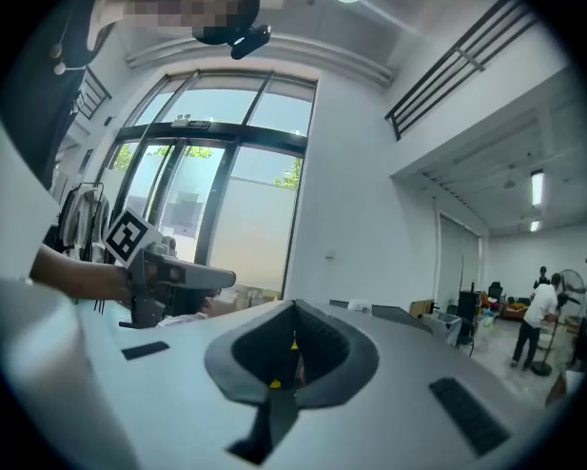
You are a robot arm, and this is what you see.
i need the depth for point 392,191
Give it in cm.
Looks like 160 cm.
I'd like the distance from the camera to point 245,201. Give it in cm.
Roughly 160 cm.
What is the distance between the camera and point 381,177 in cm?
159 cm, roughly.
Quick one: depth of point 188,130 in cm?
Roughly 146 cm from the viewpoint.
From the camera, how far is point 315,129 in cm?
The depth is 150 cm.
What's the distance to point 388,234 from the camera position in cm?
Estimated at 153 cm.
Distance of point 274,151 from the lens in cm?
About 171 cm.
